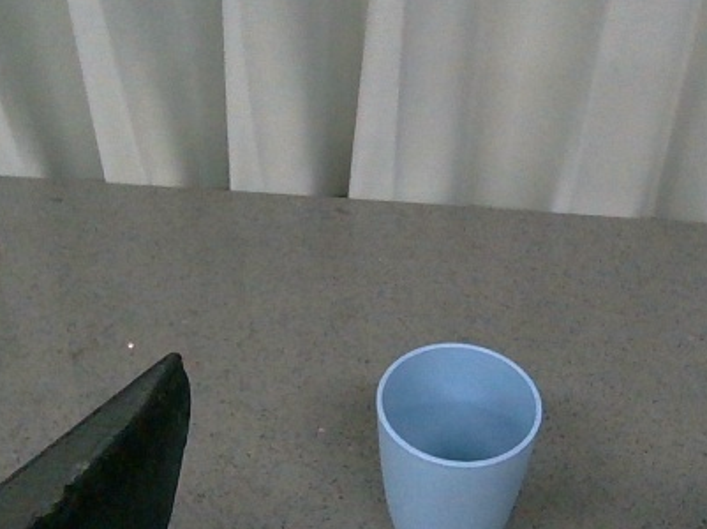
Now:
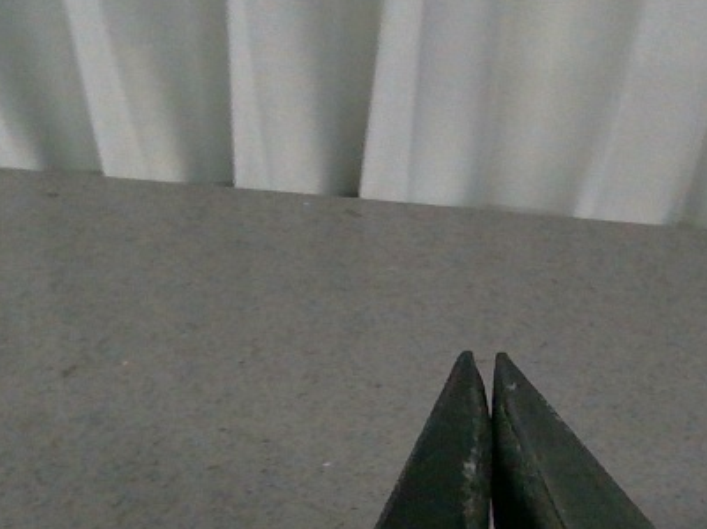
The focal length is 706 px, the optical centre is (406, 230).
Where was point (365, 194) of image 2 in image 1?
[354, 194]
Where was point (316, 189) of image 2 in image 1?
[308, 191]
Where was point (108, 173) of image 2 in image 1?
[110, 179]
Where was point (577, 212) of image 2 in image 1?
[554, 207]
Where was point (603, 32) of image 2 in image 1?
[572, 36]
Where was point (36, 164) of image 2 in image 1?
[41, 172]
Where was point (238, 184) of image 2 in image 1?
[234, 187]
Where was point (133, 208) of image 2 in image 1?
[133, 210]
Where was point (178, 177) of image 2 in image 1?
[177, 182]
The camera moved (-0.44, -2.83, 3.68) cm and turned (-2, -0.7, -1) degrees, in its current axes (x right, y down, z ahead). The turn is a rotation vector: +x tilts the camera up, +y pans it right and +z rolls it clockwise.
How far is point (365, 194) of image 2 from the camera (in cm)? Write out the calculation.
In image 1: (354, 194)
Lens distortion: small
Without the rotation = (354, 194) rotated by (2, 0.7, 1) degrees = (363, 168)
Shift in y = 168 − 194 = -26 px
Pixels from centre = 168 − 230 = -62 px
Depth = (focal length × move down − pixels from centre × move ahead) ÷ shift = (706 × (-2.83) − (-62) × 3.68) ÷ (-26) = (-1997.98 − (-228.16)) ÷ (-26) = -1769.82 ÷ (-26) = 68.1 cm
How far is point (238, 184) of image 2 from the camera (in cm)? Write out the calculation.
In image 1: (234, 187)
Lens distortion: small
Without the rotation = (234, 187) rotated by (2, 0.7, 1) degrees = (244, 159)
Shift in y = 159 − 184 = -25 px
Pixels from centre = 159 − 230 = -71 px
Depth = (focal length × move down − pixels from centre × move ahead) ÷ shift = (706 × (-2.83) − (-71) × 3.68) ÷ (-25) = (-1997.98 − (-261.28)) ÷ (-25) = -1736.7 ÷ (-25) = 69.5 cm
